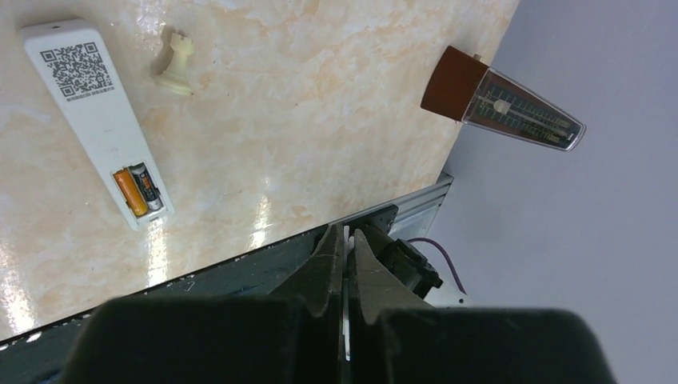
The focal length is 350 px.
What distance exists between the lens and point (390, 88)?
17.29 inches

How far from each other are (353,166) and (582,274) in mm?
493

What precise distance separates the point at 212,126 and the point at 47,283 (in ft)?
0.578

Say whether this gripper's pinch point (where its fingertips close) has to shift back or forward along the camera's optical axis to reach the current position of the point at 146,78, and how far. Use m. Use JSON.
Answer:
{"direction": "forward", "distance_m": 0.088}

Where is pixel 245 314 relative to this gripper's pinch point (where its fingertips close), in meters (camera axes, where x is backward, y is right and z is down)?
(0.116, -0.010, -0.008)

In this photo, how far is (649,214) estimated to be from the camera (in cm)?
54.9

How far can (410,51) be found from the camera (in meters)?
0.428

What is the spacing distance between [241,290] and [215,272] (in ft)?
0.209

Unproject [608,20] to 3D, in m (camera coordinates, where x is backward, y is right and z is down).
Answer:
(-0.536, 0.415, -0.270)

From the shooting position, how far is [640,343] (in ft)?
1.947

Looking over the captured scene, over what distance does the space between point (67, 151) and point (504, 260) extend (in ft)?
2.459

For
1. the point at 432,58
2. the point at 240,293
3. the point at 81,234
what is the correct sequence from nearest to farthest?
the point at 81,234 < the point at 240,293 < the point at 432,58

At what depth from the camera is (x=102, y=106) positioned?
0.684 ft

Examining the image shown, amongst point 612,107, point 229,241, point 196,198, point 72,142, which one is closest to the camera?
point 72,142

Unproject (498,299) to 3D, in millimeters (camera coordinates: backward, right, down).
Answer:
(-759, 340, 238)

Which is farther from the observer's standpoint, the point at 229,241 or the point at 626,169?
the point at 626,169

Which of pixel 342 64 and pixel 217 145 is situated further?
pixel 342 64

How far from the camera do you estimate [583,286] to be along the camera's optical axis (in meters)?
0.636

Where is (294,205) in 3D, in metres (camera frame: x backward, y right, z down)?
(-0.432, -0.062, 0.016)

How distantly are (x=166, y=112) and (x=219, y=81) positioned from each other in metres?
0.047

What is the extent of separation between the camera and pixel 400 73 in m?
0.439

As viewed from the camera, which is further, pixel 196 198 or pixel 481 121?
pixel 481 121

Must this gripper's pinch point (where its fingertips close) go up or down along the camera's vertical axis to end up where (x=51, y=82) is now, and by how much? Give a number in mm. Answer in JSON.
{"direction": "up", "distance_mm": 79}

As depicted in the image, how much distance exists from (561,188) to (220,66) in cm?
62.1

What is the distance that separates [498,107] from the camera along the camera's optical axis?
1.509 ft

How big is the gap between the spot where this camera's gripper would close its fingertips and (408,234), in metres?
0.650

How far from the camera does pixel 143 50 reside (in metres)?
0.226
